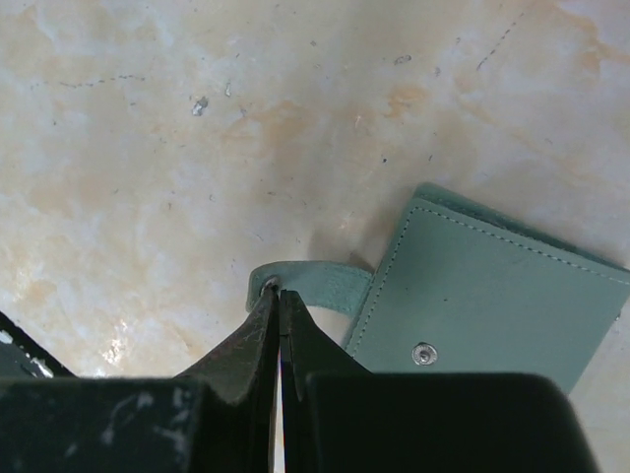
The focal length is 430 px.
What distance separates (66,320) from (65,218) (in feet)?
0.187

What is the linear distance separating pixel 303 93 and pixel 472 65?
0.062 metres

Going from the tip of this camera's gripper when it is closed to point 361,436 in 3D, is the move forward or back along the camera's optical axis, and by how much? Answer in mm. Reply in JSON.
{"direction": "back", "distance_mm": 117}

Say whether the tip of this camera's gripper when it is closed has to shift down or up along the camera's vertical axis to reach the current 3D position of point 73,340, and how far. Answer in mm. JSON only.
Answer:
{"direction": "down", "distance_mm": 36}

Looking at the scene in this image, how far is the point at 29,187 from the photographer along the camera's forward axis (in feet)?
0.710

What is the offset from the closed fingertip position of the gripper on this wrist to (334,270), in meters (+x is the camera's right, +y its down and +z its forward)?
(0.019, -0.008, 0.023)

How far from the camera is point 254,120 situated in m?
0.177

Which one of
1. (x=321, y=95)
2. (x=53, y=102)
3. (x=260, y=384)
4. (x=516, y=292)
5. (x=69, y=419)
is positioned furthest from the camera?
(x=53, y=102)

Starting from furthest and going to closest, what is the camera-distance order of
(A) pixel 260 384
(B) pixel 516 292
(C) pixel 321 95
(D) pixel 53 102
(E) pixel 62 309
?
(E) pixel 62 309, (D) pixel 53 102, (C) pixel 321 95, (B) pixel 516 292, (A) pixel 260 384

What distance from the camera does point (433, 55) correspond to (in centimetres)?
15.5

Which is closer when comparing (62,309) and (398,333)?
(398,333)

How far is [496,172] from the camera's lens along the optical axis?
15.6 cm

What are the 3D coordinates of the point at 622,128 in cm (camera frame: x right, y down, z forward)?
(10.1, -3.5, 14.4)

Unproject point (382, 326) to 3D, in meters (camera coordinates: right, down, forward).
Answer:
(0.025, 0.033, 0.157)

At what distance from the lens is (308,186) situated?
175 millimetres

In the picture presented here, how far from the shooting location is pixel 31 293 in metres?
0.228

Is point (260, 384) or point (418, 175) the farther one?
point (418, 175)

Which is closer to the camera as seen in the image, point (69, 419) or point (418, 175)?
point (69, 419)

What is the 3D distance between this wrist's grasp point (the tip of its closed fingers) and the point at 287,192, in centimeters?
5.0

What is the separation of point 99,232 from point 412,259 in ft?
0.505

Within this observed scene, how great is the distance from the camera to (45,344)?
0.759 ft

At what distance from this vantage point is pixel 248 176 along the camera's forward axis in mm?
182

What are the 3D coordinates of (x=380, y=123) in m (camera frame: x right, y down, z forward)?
(0.025, -0.043, 0.164)

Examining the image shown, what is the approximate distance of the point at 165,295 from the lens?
0.666ft

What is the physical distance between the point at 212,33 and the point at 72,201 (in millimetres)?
110

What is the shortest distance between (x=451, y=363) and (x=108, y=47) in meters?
0.198

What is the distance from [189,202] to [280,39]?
0.261ft
